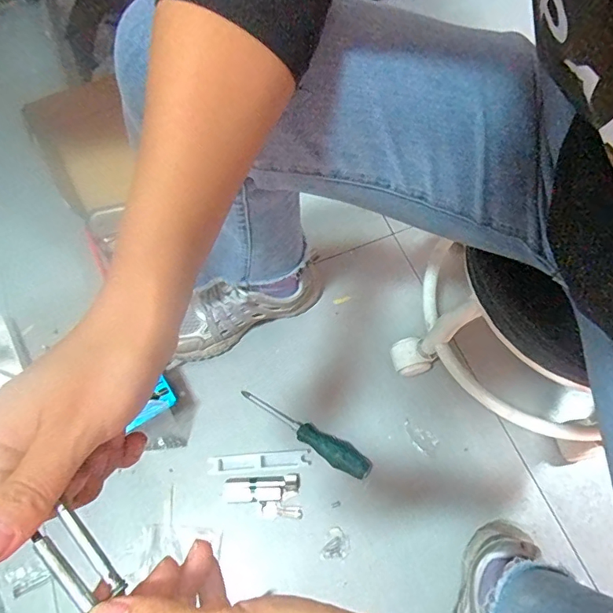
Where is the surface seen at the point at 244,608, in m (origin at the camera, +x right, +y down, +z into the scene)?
(-0.021, 0.101, 0.156)

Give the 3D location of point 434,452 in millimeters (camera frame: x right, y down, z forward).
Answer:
(168, 190, 605)

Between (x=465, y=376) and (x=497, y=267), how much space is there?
0.14 meters

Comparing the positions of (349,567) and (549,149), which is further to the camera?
(349,567)

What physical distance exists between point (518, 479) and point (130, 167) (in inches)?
30.05

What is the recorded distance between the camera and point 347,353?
663 mm

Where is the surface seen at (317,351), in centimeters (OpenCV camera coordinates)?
(1.6, 6.5, 66.7)

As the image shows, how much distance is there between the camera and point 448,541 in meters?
0.57

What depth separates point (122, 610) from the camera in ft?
0.54

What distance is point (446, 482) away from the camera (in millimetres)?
593

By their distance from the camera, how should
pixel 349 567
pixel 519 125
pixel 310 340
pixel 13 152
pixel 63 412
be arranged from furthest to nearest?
pixel 13 152
pixel 310 340
pixel 349 567
pixel 519 125
pixel 63 412

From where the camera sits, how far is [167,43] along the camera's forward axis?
0.22 metres

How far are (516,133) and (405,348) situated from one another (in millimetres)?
329

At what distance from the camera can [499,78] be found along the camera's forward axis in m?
0.34

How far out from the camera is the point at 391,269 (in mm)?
707

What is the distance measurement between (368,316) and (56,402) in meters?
0.54

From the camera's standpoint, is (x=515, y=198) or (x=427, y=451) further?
(x=427, y=451)

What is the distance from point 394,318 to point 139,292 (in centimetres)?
51.6

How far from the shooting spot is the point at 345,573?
1.806 ft

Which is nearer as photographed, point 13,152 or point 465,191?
point 465,191

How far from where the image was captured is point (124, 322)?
192mm

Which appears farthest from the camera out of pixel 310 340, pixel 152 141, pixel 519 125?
pixel 310 340

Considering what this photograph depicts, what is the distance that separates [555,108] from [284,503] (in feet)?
1.66
